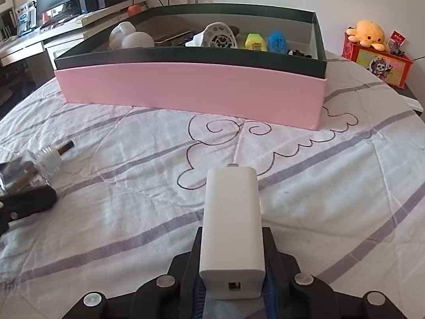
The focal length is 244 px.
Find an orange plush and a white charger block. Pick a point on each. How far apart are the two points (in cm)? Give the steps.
Orange plush: pixel (367, 31), depth ~ 82.3 cm
White charger block: pixel (231, 220), depth ~ 9.1 cm
Gap across the image ~ 89.3 cm
Depth gap = 82.3 - 9.1 = 73.2 cm
Straight-line distance = sqrt(gap across the image**2 + depth gap**2) = sqrt(89.3**2 + 73.2**2) = 115.5 cm
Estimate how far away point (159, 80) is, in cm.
19.0
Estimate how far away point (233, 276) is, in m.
0.082
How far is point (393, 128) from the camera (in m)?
0.188
